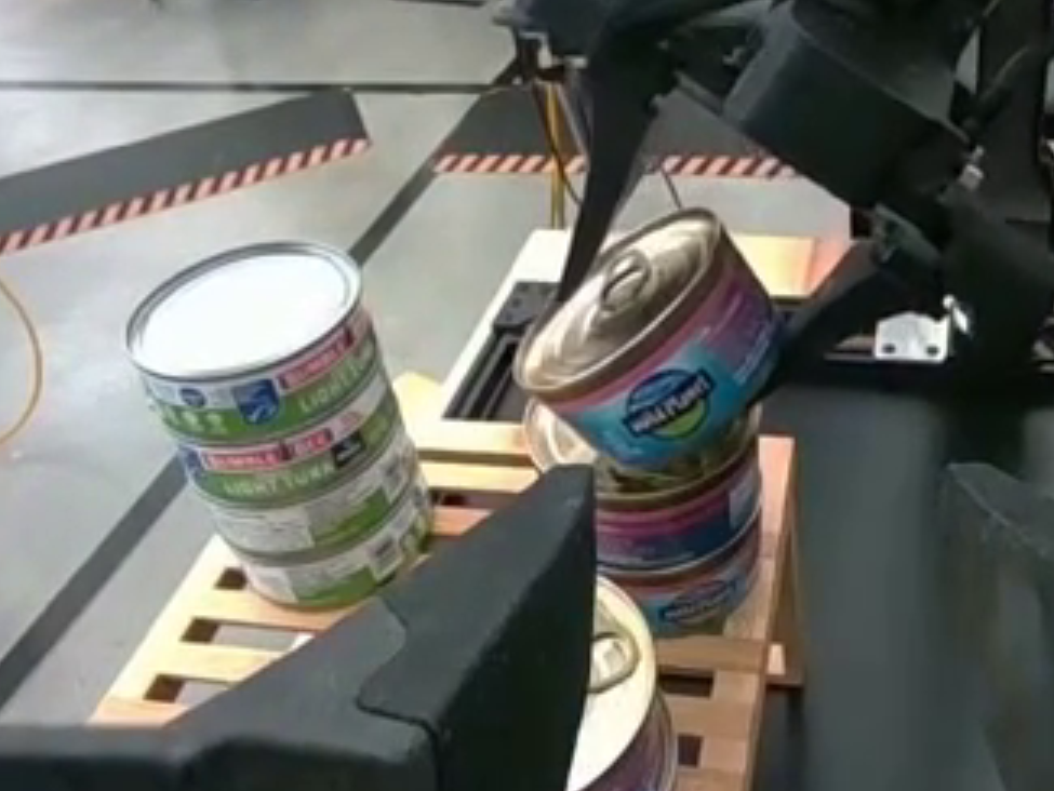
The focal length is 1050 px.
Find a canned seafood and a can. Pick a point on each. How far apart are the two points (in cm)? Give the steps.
Canned seafood: pixel (254, 348), depth ≈ 36.7 cm
Can: pixel (650, 351), depth ≈ 32.9 cm
Difference in the image plane ≈ 14.0 cm
Depth difference = 36.7 − 32.9 = 3.8 cm
Distance = √(difference in the image plane² + depth difference²) = √(14.0² + 3.8²) = 14.5 cm
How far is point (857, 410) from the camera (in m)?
0.733
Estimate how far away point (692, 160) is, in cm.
273.9
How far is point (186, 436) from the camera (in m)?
0.378
